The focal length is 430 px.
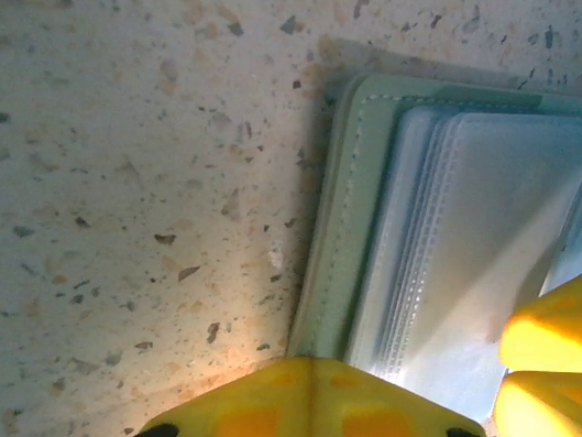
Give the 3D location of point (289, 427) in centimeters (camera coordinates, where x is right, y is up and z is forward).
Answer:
(0.0, -3.1, 6.3)

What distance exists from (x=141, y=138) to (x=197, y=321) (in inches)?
1.34

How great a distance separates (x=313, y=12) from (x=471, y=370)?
0.321 feet

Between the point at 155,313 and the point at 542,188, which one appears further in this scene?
the point at 542,188

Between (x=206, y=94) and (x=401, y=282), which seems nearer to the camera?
(x=206, y=94)

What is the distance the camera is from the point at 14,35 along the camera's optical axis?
0.161ft

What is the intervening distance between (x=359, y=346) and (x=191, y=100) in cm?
5.8

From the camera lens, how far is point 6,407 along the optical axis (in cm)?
6.5

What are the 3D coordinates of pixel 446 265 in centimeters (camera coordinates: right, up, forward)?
(3.2, -1.0, 8.7)

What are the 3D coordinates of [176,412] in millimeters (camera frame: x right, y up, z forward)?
(-18, -30, 67)

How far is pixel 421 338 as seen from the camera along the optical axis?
9.4 centimetres

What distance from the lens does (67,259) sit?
2.41 inches

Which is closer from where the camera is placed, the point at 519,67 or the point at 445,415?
the point at 445,415

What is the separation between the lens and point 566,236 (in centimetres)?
11.4

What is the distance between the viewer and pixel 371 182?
7.5 centimetres

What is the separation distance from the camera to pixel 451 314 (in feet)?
0.314

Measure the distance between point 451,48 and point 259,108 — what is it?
0.042 meters

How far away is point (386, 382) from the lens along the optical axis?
7.6cm

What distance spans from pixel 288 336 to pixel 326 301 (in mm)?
13

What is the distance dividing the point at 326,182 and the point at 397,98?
18mm

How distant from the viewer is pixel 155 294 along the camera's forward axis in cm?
7.0
